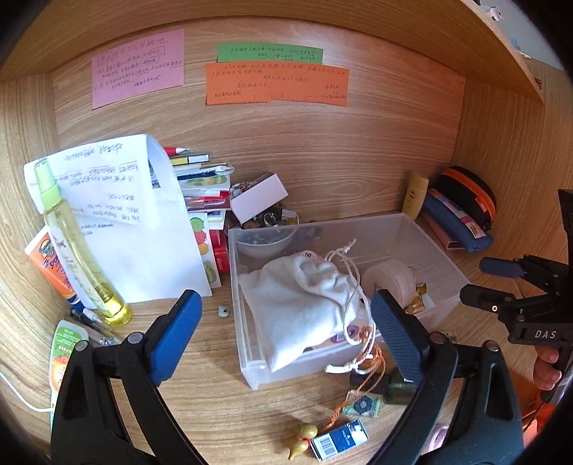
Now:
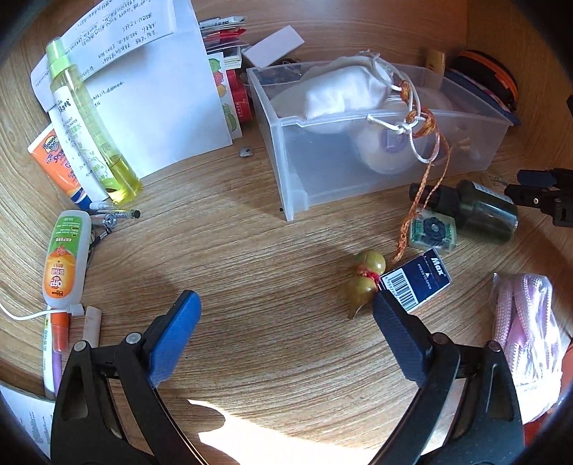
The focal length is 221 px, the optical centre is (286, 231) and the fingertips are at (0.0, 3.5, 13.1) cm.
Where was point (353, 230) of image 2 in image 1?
[301, 401]
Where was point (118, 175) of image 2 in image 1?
[111, 307]
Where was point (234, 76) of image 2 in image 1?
[216, 234]
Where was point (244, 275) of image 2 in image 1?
[221, 424]
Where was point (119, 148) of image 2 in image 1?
[108, 277]
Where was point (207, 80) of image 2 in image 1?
[191, 246]
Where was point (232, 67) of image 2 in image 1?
[214, 228]
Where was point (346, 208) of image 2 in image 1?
[299, 382]
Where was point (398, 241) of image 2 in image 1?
[332, 414]
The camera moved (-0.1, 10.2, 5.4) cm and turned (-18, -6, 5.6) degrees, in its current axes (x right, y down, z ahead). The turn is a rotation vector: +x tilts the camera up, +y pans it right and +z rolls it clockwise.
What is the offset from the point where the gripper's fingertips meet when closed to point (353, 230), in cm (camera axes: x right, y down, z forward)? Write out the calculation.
In image 1: (301, 401)
Lens distortion: too large to triangulate
Depth by eye ≈ 15.0 cm
Right of the camera ≈ 4.7 cm
Down from the camera ≈ -0.1 cm
From the fingertips = (right, down, depth) − fingertips = (4.7, -0.1, 15.0) − (0.0, 3.5, 13.1) = (4.7, -3.6, 1.9) cm
Between the fingers? no
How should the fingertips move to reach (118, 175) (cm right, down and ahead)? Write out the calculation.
In image 1: (111, 307)
Lens distortion: too large to triangulate
Depth by eye ≈ 17.7 cm
Right of the camera ≈ -17.7 cm
Down from the camera ≈ -6.0 cm
From the fingertips = (right, down, depth) − fingertips = (-17.7, -6.0, 17.7) − (0.0, 3.5, 13.1) = (-17.7, -9.5, 4.6) cm
Between the fingers? no
